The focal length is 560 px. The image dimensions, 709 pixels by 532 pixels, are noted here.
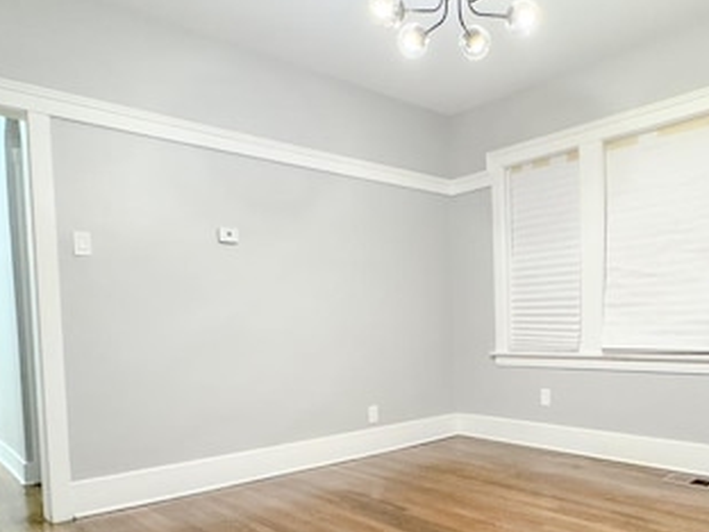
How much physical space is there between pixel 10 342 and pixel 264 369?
77.3 inches

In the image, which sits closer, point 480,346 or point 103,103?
point 103,103

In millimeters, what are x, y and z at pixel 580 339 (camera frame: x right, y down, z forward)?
(1697, 556, 3913)

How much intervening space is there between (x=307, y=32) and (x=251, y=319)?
1.81m

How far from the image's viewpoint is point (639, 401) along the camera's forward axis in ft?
11.4

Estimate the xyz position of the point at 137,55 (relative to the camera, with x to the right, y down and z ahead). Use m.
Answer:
(-1.17, -1.13, 3.63)

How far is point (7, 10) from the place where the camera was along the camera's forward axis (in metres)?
3.31

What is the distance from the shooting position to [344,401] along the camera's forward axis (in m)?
4.17

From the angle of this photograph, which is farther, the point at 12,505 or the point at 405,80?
the point at 405,80

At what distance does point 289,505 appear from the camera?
10.1ft

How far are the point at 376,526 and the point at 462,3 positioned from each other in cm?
289

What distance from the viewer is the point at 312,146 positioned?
4250 millimetres

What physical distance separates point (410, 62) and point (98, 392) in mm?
2905

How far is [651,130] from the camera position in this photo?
3619 millimetres

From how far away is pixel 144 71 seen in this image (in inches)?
143

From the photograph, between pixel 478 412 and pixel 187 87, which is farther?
pixel 478 412

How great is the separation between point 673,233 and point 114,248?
3.38m

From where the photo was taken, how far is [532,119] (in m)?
4.39

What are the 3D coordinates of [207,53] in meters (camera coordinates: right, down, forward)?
(-0.84, -1.25, 3.88)

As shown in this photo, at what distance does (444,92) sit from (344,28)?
1205 millimetres

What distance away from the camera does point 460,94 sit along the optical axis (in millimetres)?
4656
